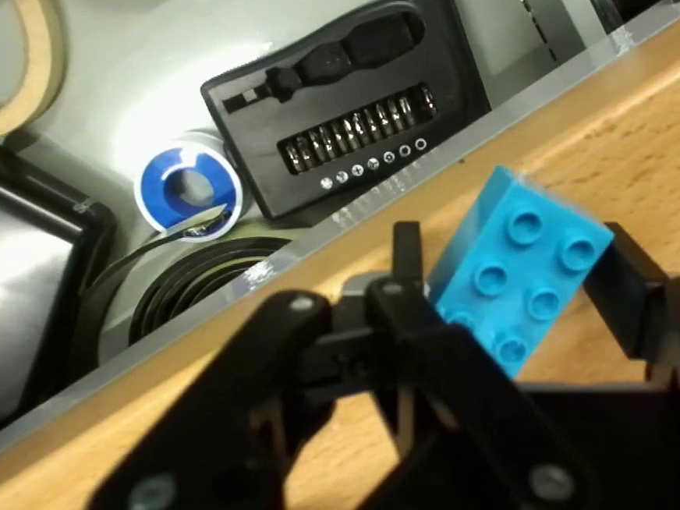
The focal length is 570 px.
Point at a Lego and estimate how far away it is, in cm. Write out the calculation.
Pixel: (522, 272)
Edge pixels: (456, 231), (565, 307)
Size in the image = √((565 − 456)² + (307 − 231)²) = 133 px
Real size ≈ 3.5 cm
Distance from the camera = focal length × real size ÷ size in the image = 570 × 3.5 ÷ 133 = 15.0 cm
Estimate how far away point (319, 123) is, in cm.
28.9
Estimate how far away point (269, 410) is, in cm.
9.2
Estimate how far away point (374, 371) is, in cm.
12.0
